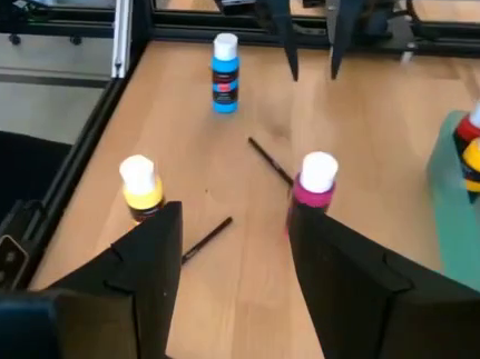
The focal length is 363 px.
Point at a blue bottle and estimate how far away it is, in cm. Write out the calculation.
Pixel: (225, 70)
Edges: (225, 33), (225, 112)
Size in the image = 112 - 33 = 79 px
Actual size ≈ 10.0 cm
Distance = focal length · actual size / size in the image = 363 · 10.0 / 79 = 45.9 cm
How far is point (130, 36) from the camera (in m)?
0.554
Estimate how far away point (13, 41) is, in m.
2.314
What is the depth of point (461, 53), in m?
0.537
